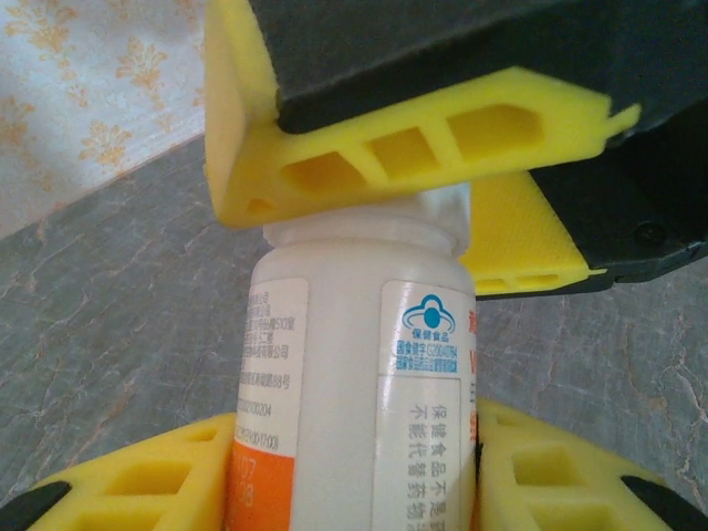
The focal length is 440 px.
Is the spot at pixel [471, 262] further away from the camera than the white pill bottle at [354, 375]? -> yes
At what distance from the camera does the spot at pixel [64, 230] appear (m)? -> 0.43 metres
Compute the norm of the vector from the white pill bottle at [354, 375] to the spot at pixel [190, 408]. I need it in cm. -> 28 centimetres
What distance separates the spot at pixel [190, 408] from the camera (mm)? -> 305 millimetres
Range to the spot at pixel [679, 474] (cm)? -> 27 centimetres
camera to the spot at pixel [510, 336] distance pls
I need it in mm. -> 337 millimetres
